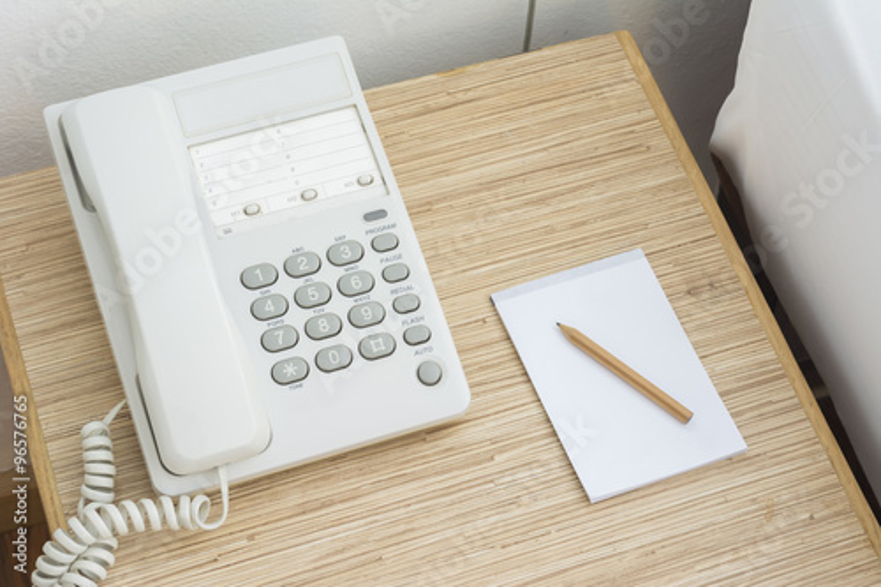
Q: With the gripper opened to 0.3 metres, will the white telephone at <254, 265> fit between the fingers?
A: yes
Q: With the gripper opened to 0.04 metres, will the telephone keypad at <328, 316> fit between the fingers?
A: no
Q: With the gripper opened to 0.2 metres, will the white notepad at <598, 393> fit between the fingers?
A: yes
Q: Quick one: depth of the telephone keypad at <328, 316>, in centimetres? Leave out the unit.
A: 76
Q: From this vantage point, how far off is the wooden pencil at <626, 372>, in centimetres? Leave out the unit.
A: 79
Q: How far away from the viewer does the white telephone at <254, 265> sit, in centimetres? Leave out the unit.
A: 77
